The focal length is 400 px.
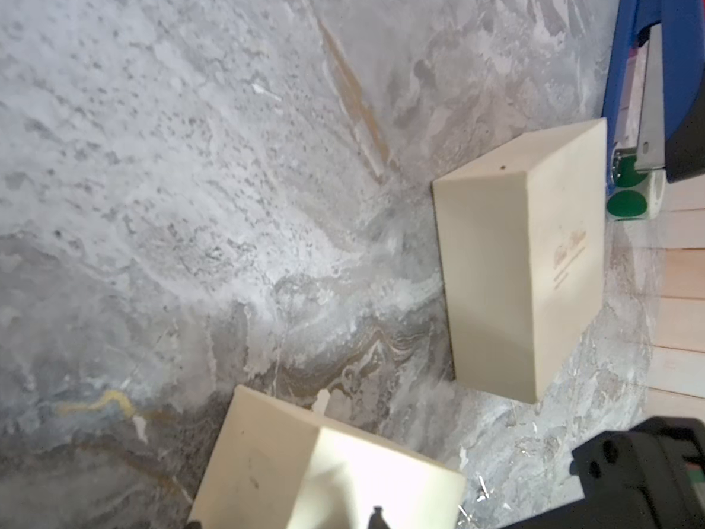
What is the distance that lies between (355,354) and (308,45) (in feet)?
0.31

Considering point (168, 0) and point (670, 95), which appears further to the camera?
point (670, 95)

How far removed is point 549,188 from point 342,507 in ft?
0.44

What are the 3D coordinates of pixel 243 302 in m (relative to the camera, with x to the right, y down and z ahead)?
(-0.031, 0.010, 0.107)

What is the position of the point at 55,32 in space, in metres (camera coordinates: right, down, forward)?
(-0.058, -0.042, 0.073)

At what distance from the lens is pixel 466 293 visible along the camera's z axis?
181mm

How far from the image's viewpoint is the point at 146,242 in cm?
8.7

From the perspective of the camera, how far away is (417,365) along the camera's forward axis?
0.18 meters

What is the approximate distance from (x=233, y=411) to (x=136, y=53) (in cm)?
8.4

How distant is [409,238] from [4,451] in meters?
0.14

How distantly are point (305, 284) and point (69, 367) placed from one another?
0.225 feet

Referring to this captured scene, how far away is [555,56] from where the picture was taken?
26.0cm

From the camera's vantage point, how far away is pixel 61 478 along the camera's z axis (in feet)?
0.24

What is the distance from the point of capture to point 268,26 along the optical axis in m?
0.11

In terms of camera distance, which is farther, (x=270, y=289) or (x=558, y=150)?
(x=558, y=150)

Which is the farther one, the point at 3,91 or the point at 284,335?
the point at 284,335

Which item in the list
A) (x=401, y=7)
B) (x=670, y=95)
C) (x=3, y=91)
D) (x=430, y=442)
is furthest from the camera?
(x=670, y=95)

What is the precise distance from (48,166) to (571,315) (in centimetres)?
21.0

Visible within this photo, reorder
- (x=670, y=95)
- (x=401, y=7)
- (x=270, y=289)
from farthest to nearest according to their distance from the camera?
(x=670, y=95) > (x=401, y=7) > (x=270, y=289)

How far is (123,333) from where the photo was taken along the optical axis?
0.08 m

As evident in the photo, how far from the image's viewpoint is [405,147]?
160 millimetres

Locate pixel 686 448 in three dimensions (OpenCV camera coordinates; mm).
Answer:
(120, 64, 163)

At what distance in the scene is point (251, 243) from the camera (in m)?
0.11
